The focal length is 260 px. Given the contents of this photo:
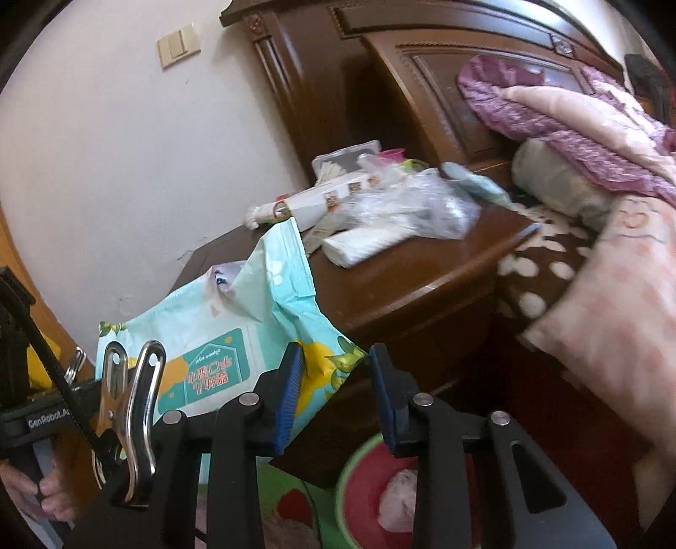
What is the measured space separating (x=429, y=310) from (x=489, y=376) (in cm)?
22.6

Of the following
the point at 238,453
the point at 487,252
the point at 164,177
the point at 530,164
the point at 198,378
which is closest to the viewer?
the point at 238,453

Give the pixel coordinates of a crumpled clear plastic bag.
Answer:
(405,207)

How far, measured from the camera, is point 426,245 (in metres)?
0.219

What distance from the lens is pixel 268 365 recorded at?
13.3 centimetres

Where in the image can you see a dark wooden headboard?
[423,63]

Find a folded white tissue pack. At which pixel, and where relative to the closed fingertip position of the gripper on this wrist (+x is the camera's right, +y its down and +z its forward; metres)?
(363,249), offset (0.021, -0.065, 0.092)

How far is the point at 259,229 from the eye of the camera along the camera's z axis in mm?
427

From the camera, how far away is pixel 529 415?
250 mm

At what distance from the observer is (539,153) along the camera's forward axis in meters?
0.257

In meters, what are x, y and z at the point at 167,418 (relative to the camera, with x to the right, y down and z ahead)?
(-0.056, 0.044, 0.063)

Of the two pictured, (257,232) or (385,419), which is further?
(257,232)

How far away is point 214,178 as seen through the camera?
450 mm

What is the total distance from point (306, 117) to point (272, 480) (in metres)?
0.856

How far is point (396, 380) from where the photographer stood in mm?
91

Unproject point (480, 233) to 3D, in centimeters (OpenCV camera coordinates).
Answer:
(12.9, -4.5, 20.7)

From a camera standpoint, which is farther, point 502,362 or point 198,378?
point 502,362

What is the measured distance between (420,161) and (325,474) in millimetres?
598

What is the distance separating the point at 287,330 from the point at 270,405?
2.24 inches

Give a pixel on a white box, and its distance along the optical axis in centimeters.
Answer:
(338, 189), 32.8 centimeters

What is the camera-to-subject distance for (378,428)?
0.344 metres
